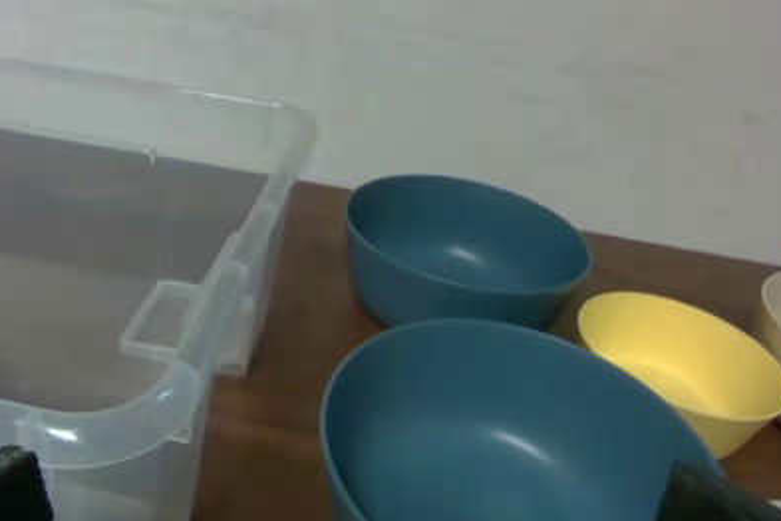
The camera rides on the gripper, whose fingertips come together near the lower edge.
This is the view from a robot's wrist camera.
Query: After going 65 cm forward, am I still short of the yellow bowl at 672,345?
Result: Nope.
Query: What's the approach-axis offset to the blue bowl at 503,446 from the fingertips in centimetres?
Result: 20.0 cm.
Query: Give the horizontal offset in the image from the fingertips to the yellow bowl at 672,345. Answer in centimetres.
Result: Right 21.6 cm.
